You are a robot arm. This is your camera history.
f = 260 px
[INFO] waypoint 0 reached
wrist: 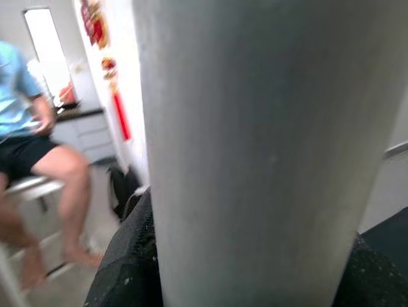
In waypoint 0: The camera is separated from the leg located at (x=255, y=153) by 5cm.
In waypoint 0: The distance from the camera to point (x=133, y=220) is 7cm.
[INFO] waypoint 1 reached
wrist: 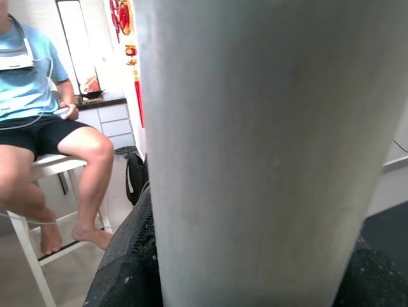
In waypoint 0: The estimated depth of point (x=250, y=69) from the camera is 4cm.
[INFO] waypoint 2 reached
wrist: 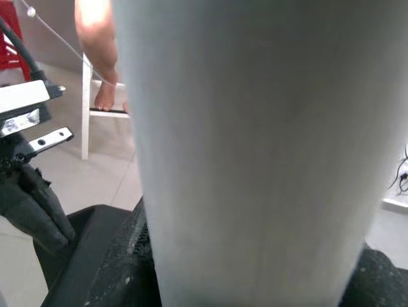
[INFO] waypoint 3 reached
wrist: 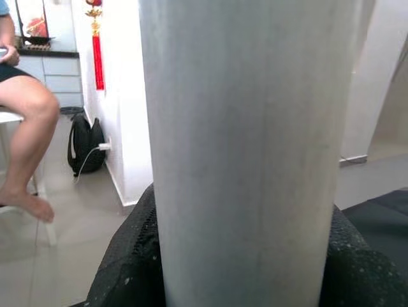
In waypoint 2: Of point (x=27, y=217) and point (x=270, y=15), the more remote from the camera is point (x=27, y=217).
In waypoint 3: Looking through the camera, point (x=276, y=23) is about 4cm away.
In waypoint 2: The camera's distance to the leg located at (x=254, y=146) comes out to 5cm.
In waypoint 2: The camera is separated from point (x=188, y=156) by 5cm.
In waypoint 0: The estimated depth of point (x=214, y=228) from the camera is 5cm.
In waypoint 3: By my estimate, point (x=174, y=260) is 6cm from the camera.
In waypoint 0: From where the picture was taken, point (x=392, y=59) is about 4cm away.
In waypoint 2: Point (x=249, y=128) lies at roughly 4cm from the camera.
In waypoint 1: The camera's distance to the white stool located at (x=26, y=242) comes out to 94cm.
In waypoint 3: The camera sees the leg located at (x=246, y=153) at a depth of 5cm.
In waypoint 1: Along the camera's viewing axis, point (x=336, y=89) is 4cm out.
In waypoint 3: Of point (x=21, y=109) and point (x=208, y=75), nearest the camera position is point (x=208, y=75).
